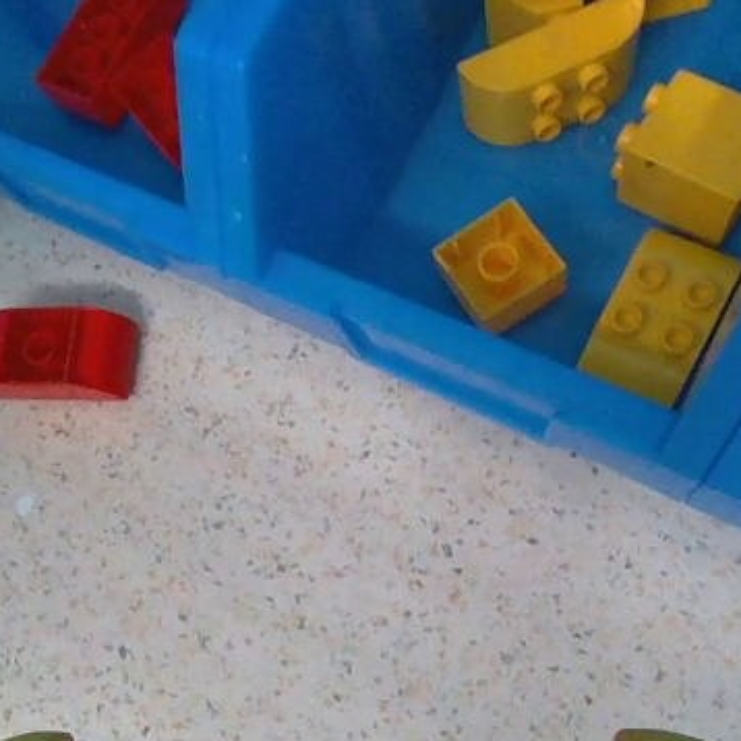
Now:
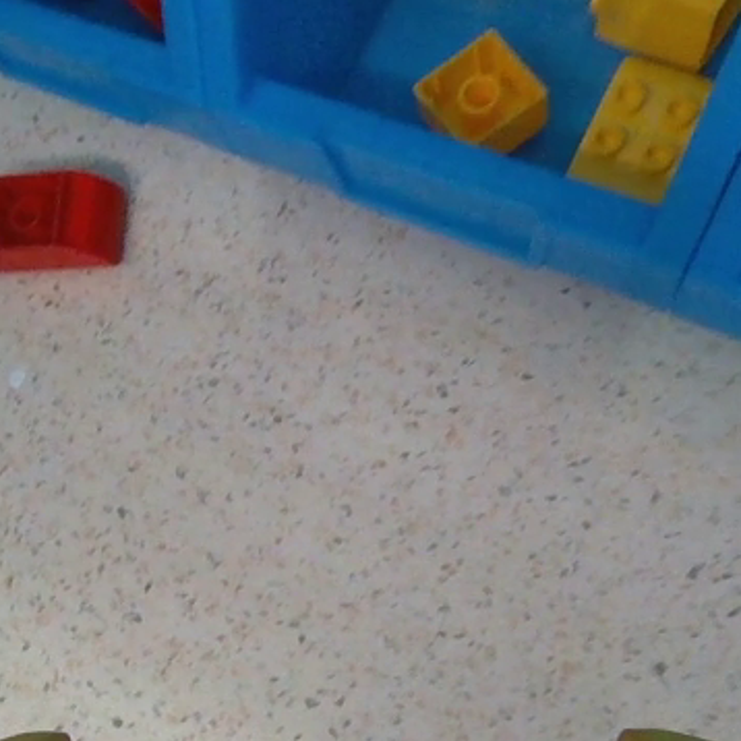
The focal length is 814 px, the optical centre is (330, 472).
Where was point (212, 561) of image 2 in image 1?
[210, 710]
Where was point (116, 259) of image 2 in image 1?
[127, 394]
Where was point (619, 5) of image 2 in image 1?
[641, 179]
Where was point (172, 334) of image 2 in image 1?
[180, 472]
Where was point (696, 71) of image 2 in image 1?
[718, 246]
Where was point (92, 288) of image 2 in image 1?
[102, 420]
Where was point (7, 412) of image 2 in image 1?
[13, 540]
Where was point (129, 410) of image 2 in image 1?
[134, 547]
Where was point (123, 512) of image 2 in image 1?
[123, 652]
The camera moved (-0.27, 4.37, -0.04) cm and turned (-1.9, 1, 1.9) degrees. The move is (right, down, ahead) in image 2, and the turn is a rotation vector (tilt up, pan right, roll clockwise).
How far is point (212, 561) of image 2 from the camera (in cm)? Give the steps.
Match in image 1: (210, 710)
Lens distortion: small
With the camera's turn undone = (210, 710) rotated by (1.9, -1, -1.9) degrees = (204, 686)
Shift in y = 686 - 561 = 125 px
Pixels from centre = 686 - 472 = 214 px
Depth = (focal length * move down - pixels from centre * move ahead) / shift = (814 * 4.37 - 214 * (-0.04)) / 125 = (3557.18 - (-8.56)) / 125 = 3565.74 / 125 = 28.5 cm
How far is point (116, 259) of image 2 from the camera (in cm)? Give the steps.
Match in image 1: (127, 394)
Lens distortion: small
With the camera's turn undone = (127, 394) rotated by (1.9, -1, -1.9) degrees = (108, 373)
Shift in y = 373 - 259 = 114 px
Pixels from centre = 373 - 472 = -99 px
Depth = (focal length * move down - pixels from centre * move ahead) / shift = (814 * 4.37 - (-99) * (-0.04)) / 114 = (3557.18 - 3.96) / 114 = 3553.22 / 114 = 31.2 cm
